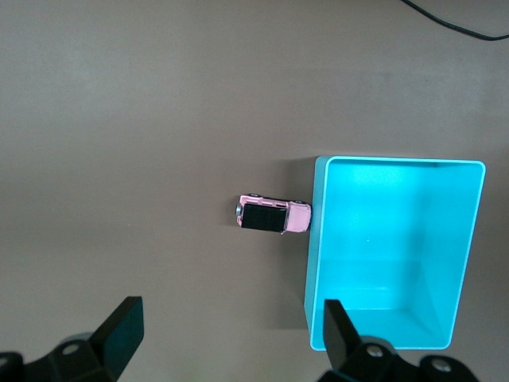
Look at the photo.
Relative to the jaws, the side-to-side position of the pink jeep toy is 1.8 centimeters to the right.
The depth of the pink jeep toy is 50.8 centimeters.
